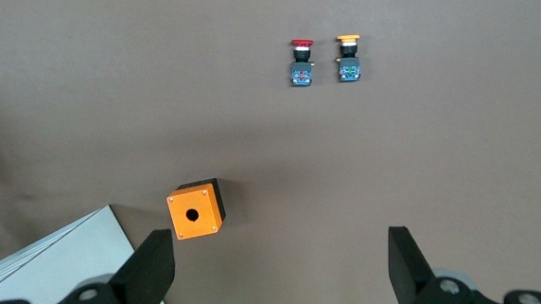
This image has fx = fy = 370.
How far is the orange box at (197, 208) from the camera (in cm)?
61.4
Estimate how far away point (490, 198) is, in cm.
66.5
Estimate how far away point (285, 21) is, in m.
0.637
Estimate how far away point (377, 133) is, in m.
0.656
